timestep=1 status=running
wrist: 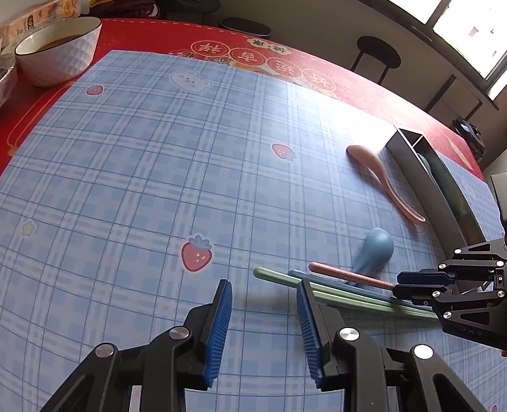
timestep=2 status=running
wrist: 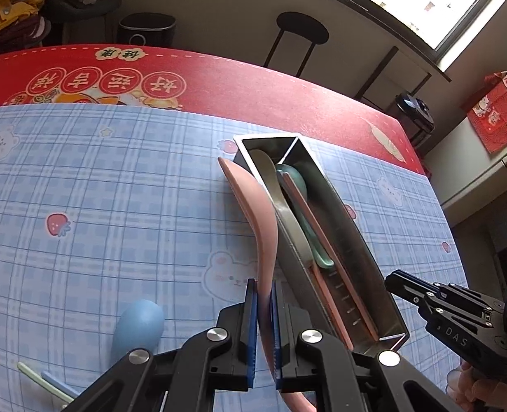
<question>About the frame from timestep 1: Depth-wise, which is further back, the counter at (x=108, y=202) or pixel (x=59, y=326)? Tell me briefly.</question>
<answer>Farther: the counter at (x=108, y=202)</answer>
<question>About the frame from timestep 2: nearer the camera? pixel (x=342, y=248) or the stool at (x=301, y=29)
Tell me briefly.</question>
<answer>Pixel (x=342, y=248) is nearer.</answer>
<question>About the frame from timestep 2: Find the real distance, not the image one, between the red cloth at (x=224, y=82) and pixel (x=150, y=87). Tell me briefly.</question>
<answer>Somewhere around 13 cm.</answer>
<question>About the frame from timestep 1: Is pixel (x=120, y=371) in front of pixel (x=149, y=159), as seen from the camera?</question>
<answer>yes</answer>
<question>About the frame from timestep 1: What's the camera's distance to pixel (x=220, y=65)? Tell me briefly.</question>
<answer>37 cm from the camera.</answer>
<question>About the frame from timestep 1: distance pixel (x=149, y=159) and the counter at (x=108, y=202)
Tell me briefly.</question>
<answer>Close to 6 cm.</answer>
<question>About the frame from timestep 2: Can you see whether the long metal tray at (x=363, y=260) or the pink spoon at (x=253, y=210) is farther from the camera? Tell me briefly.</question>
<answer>The long metal tray is the farther one.</answer>
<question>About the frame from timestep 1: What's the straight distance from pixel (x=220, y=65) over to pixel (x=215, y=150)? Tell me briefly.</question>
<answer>Around 21 cm.</answer>
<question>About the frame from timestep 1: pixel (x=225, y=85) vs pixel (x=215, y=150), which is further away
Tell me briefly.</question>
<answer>Pixel (x=225, y=85).</answer>
